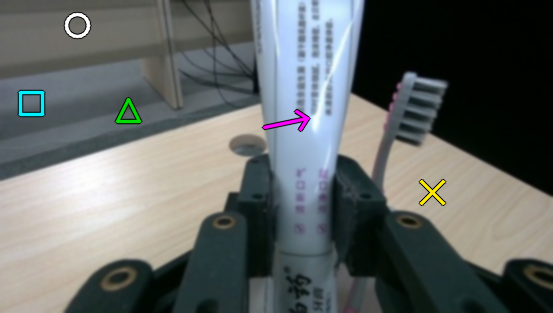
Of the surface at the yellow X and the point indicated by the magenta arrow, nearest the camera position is the point indicated by the magenta arrow.
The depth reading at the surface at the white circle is 114.4 centimeters.
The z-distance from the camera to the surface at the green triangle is 156.6 centimeters.
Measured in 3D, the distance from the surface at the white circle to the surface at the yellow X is 140.9 centimeters.
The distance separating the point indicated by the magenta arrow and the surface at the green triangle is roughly 171.5 centimeters.
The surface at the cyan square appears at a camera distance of 151.8 centimeters.
